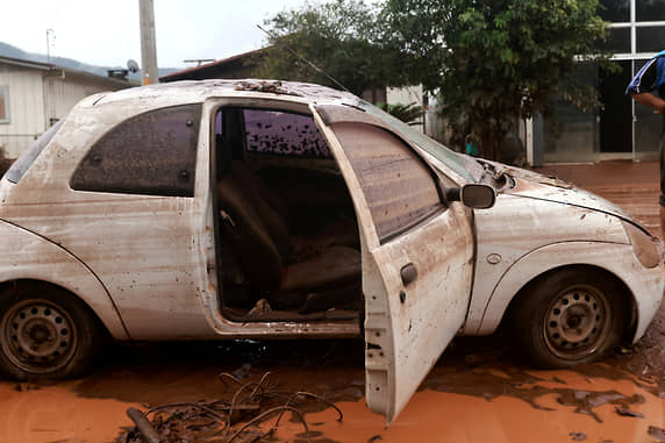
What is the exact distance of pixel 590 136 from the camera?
65.2ft

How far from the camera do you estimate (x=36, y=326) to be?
12.8 feet

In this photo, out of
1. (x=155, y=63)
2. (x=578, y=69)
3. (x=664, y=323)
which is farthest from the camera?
(x=578, y=69)

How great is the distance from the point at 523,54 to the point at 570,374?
1189 cm

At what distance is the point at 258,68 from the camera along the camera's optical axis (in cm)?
2248

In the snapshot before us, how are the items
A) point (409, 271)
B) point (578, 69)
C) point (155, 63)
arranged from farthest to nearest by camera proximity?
point (578, 69) > point (155, 63) > point (409, 271)

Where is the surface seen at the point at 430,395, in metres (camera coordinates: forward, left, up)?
(3.67, -0.53, -0.94)

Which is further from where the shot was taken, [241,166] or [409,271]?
[241,166]

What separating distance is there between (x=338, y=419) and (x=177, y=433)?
801 millimetres

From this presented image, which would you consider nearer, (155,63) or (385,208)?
(385,208)

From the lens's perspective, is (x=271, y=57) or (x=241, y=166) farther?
(x=271, y=57)

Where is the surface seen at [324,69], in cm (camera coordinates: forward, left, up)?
(1807, 20, 412)

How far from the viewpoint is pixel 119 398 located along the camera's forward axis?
3770 millimetres

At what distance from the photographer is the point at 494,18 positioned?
14.3 m

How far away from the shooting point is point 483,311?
149 inches

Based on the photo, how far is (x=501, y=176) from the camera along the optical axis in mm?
4213

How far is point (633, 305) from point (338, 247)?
1.97 metres

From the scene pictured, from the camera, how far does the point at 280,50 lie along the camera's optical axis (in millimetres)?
19568

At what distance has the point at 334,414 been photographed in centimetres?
348

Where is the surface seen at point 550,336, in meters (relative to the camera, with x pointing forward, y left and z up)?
(3.87, -1.25, -0.66)

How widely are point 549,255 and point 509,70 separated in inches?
454

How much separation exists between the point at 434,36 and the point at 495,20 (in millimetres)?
1908

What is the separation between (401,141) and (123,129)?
1.57 m
